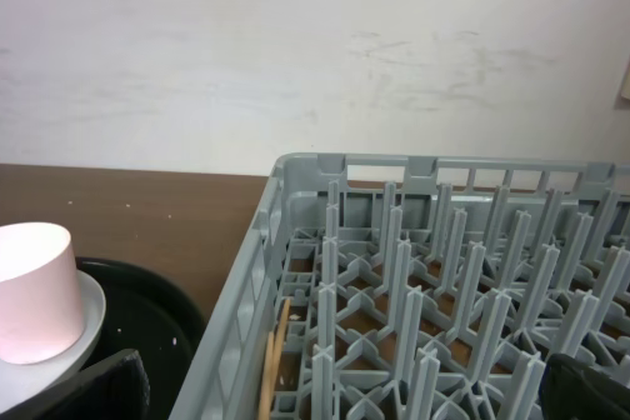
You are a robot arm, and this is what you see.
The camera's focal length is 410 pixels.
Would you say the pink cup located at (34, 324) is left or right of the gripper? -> From the hand's current position, the pink cup is to the left.
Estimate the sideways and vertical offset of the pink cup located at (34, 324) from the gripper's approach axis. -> The in-plane displacement from the gripper axis to the pink cup located at (34, 324) amounts to 209 millimeters left and 106 millimeters down.
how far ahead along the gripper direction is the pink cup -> To be level with the pink cup, the gripper must still advance 148 millimeters.
